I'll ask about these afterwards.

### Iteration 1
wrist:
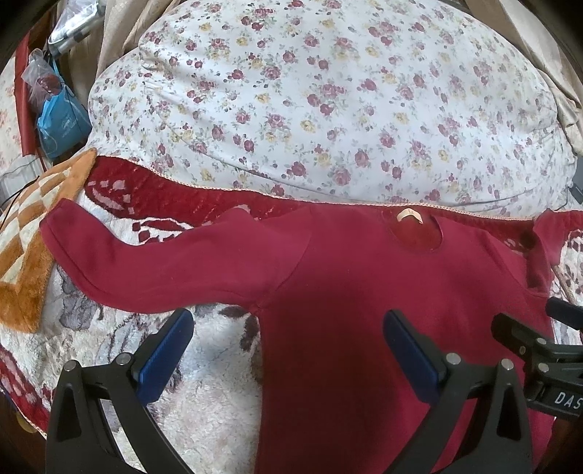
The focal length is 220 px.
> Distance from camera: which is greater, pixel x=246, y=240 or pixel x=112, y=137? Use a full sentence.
Seen from the camera, of pixel x=246, y=240 and pixel x=112, y=137 the further one is pixel x=112, y=137.

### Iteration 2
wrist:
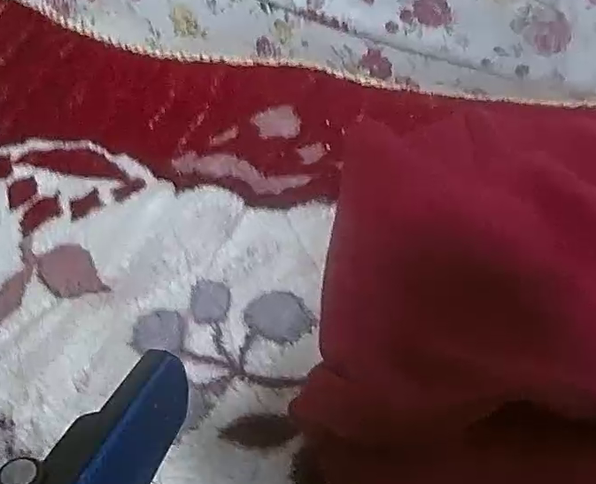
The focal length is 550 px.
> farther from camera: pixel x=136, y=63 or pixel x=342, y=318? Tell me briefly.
For pixel x=136, y=63 versus pixel x=342, y=318, the deeper object is pixel x=136, y=63.
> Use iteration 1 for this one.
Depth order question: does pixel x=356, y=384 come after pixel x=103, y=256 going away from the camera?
No.
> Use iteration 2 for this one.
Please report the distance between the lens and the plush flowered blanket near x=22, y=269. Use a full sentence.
Relative to the camera, the plush flowered blanket near x=22, y=269 sits at a depth of 26.9 centimetres.
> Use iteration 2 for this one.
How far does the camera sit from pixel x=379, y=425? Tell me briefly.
The distance between the lens and pixel x=379, y=425 is 15.2 centimetres.
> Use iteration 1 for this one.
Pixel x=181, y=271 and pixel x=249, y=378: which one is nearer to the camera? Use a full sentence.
Between pixel x=181, y=271 and pixel x=249, y=378, the lens is nearest to pixel x=249, y=378.
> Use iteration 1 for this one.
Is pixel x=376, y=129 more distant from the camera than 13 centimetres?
Yes.
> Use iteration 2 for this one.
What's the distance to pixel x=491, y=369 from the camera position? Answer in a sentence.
The distance between the camera and pixel x=491, y=369 comes out to 14.3 centimetres.
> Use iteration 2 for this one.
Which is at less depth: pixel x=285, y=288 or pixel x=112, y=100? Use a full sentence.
From the camera's viewpoint, the closer of pixel x=285, y=288 and pixel x=112, y=100 is pixel x=285, y=288.
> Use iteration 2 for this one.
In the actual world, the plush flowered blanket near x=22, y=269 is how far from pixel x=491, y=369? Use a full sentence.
As the crow flies, the plush flowered blanket near x=22, y=269 to pixel x=491, y=369 is 24.0 centimetres.
